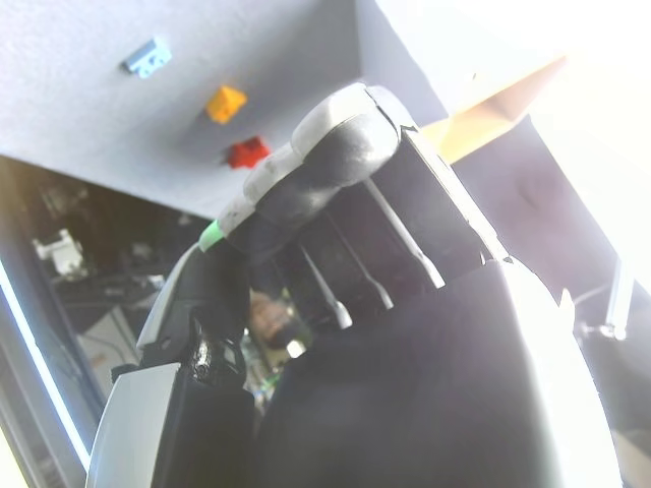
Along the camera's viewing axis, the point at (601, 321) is 55.5 centimetres out.
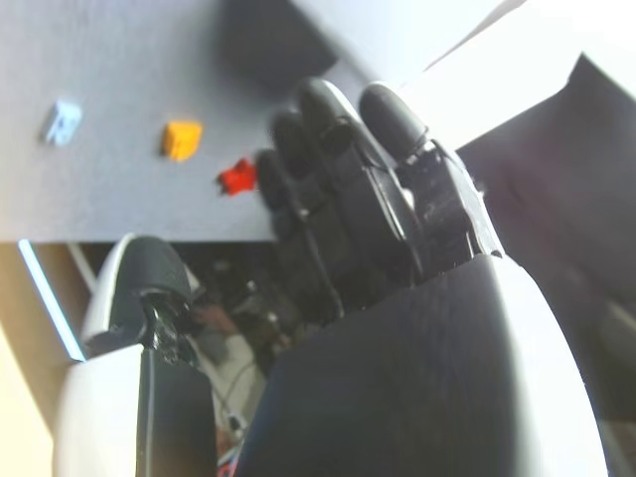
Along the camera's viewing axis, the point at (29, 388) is 43.2 centimetres out.
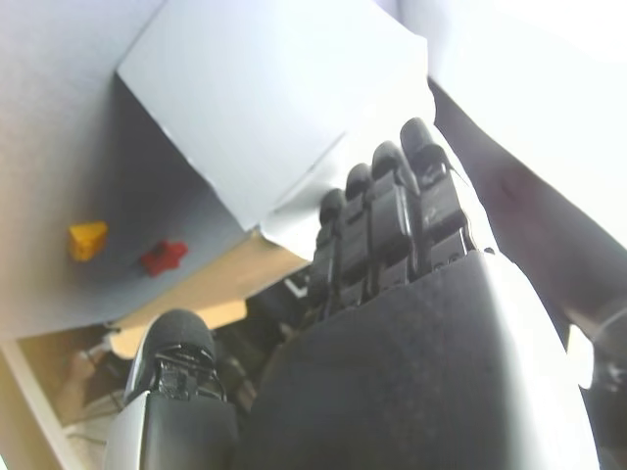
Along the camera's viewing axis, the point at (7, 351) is 55.9 centimetres out.
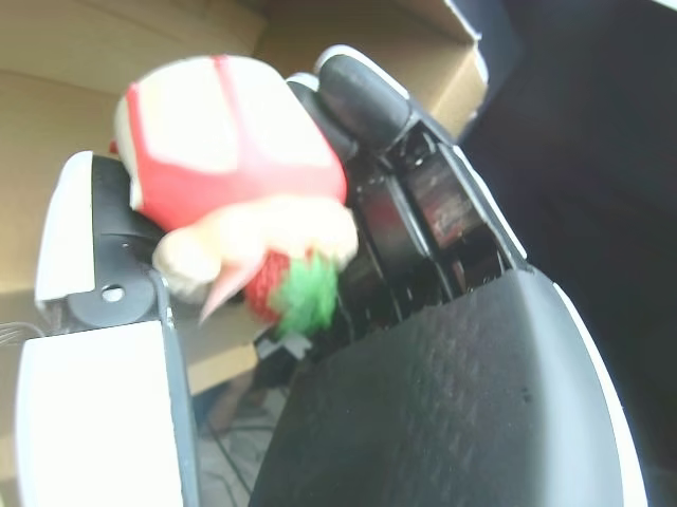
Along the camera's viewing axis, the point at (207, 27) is 23.6 centimetres out.
